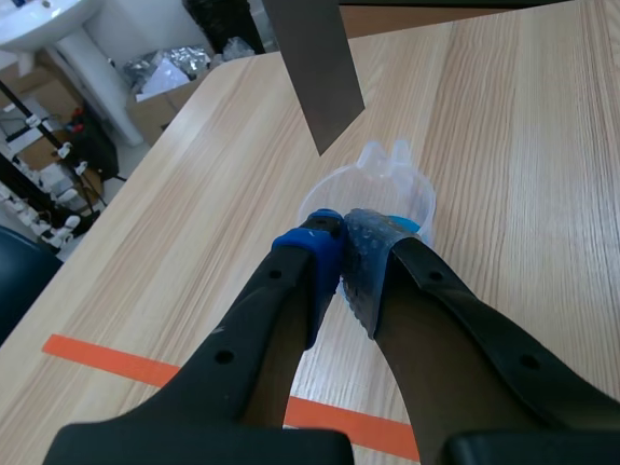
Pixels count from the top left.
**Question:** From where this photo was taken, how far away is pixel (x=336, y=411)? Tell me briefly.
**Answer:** The camera's distance to pixel (x=336, y=411) comes out to 0.287 meters.

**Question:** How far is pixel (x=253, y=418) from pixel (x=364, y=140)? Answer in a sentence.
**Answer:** In the real scene, pixel (x=253, y=418) and pixel (x=364, y=140) are separated by 0.433 meters, point to point.

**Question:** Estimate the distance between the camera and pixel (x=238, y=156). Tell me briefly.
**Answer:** Pixel (x=238, y=156) lies at roughly 0.533 meters from the camera.

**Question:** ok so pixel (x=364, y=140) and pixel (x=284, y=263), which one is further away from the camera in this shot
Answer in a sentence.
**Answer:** Seen from the camera, of pixel (x=364, y=140) and pixel (x=284, y=263) the further one is pixel (x=364, y=140).

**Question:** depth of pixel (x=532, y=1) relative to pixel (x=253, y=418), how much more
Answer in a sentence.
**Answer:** The distance from the camera to pixel (x=532, y=1) exceeds that to pixel (x=253, y=418) by 0.520 meters.

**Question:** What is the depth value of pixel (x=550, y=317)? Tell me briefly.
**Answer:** Pixel (x=550, y=317) lies at roughly 0.283 meters from the camera.

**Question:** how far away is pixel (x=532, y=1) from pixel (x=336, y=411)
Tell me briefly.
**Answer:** The straight-line distance between pixel (x=336, y=411) and pixel (x=532, y=1) is 0.604 meters.

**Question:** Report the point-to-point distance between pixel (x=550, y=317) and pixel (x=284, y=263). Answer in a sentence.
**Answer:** The segment joining pixel (x=550, y=317) and pixel (x=284, y=263) has a length of 0.256 meters.

